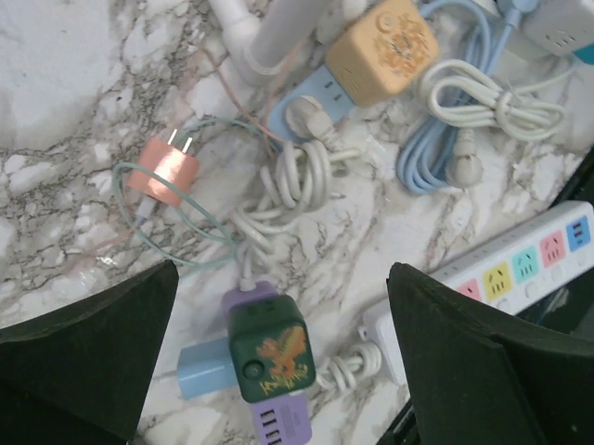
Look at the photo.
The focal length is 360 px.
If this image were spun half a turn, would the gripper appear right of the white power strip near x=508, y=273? yes
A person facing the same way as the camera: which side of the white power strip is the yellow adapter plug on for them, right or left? left
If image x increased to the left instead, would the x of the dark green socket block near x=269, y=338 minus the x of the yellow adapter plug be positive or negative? positive
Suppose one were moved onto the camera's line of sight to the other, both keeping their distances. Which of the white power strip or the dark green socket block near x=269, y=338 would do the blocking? the dark green socket block
